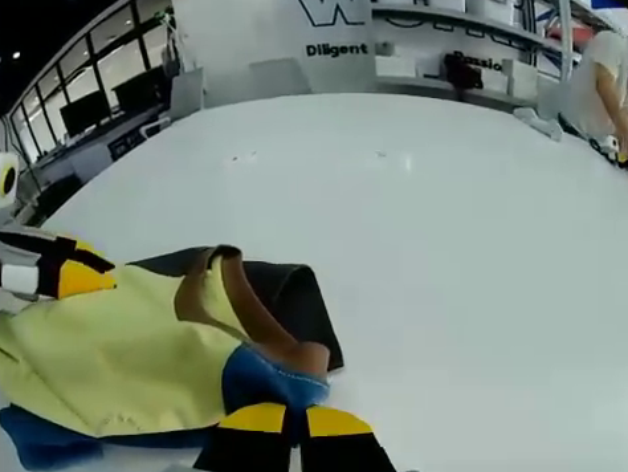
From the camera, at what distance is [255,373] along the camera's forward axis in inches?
4.13

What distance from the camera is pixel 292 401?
9.5 cm

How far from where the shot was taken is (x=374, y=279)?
206 mm

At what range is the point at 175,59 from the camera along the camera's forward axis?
1.845 metres

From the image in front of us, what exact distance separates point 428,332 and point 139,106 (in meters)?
3.078

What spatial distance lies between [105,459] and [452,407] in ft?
0.728

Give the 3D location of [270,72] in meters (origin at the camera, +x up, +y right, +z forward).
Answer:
(1.138, -0.264, 1.670)

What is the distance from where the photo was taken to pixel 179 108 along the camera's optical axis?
5.906ft

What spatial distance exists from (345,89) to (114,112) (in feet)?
9.325

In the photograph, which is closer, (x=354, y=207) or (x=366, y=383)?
(x=366, y=383)

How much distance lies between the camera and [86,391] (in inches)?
4.03

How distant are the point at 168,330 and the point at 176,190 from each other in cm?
29.8

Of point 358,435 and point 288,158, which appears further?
point 288,158

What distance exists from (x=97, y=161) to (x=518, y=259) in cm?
240.2

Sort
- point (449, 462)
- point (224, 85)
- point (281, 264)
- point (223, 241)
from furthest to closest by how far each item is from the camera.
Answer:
1. point (224, 85)
2. point (223, 241)
3. point (281, 264)
4. point (449, 462)

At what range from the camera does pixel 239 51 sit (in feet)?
6.694

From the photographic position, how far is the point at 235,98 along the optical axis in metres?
2.292

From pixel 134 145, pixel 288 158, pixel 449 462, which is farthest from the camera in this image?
pixel 134 145

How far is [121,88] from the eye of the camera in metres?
2.575

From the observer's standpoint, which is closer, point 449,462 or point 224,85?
point 449,462

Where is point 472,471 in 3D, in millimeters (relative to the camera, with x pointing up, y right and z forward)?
(-117, 89, 89)

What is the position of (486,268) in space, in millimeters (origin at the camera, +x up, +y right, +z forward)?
(-22, 147, 203)

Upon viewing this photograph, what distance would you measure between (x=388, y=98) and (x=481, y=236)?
68.1 cm
